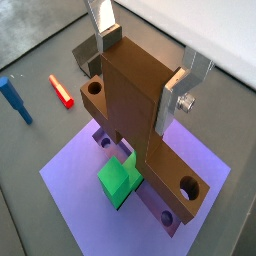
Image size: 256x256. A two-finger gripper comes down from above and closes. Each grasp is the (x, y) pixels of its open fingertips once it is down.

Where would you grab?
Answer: [[53, 98], [67, 86]]

